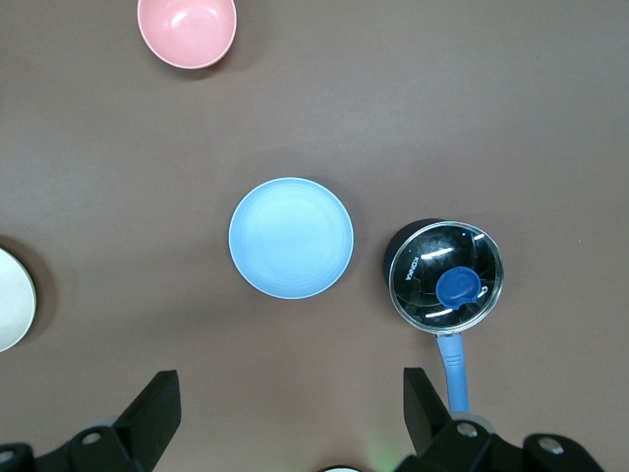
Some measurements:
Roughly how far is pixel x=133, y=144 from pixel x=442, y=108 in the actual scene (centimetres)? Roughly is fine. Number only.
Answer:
49
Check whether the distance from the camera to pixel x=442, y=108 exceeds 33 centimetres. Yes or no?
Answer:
yes
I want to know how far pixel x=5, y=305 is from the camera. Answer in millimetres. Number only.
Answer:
611
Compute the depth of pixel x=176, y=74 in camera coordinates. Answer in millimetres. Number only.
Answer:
586
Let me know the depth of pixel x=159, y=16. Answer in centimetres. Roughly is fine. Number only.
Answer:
56
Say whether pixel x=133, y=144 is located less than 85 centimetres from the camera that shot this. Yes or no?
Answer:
yes
